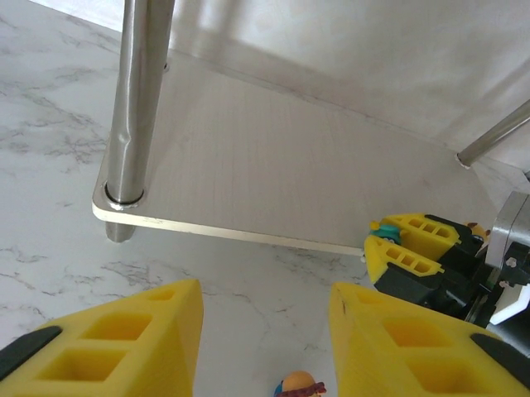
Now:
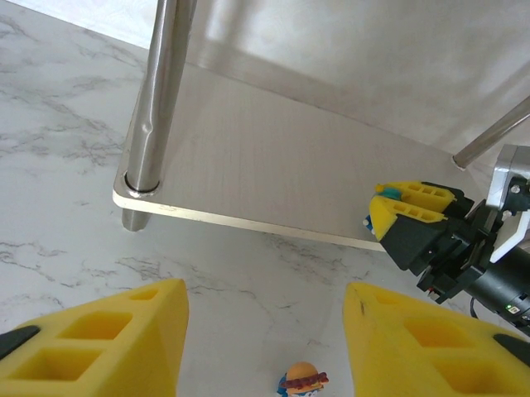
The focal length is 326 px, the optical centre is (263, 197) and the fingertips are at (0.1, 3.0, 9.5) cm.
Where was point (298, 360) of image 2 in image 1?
[294, 369]
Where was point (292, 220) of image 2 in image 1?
[289, 229]
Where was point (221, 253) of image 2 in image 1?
[214, 259]
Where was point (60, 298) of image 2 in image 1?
[40, 308]
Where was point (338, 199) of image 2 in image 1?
[338, 203]
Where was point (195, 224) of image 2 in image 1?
[184, 235]
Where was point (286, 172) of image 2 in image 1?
[283, 176]
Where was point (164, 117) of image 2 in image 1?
[143, 126]
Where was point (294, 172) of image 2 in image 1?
[291, 176]
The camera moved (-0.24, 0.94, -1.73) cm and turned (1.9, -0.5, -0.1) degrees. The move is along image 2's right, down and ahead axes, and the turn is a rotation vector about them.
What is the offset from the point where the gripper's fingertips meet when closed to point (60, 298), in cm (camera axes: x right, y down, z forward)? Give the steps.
Same point in image 1: (40, 308)
Lens distortion: small
With the camera's turn undone = (40, 308) rotated by (-1.9, 0.5, 0.1) degrees = (41, 319)
Parallax in y = 319 - 298 = 21 px
Pixels from centre = 319 - 197 = 122 px
Depth = (focal length * move down - pixels from centre * move ahead) / parallax = (326 * 0.94 - 122 * (-1.73)) / 21 = (306.44 - (-211.06)) / 21 = 517.5 / 21 = 24.6 cm
Right of the camera ≈ -15.6 cm
Down from the camera ≈ 7.8 cm
From the fingertips = (right, down, depth) - fingertips = (-15.6, 7.8, 24.6) - (0.1, 3.0, 9.5) = (-15.7, 4.8, 15.1) cm
Would the fingertips close on that exact spot? no
